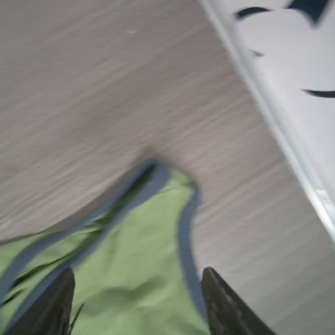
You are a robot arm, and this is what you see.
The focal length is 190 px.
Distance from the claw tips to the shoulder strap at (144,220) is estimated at 0.123 m.
